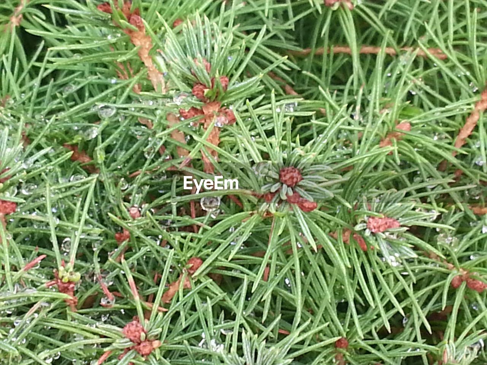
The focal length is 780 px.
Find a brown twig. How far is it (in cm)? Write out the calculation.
Pixel: (371, 51)
Edges: (290, 51), (446, 56)
Apparent span = sqrt((446 - 290)^2 + (56 - 51)^2) = 156 px
Real span: about 2.7 cm
Distance = focal length * real span / apparent span = 780 * 2.7 / 156 = 13.5 cm
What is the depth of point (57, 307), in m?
0.11
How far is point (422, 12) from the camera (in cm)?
13.5
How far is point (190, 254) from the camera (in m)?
0.11
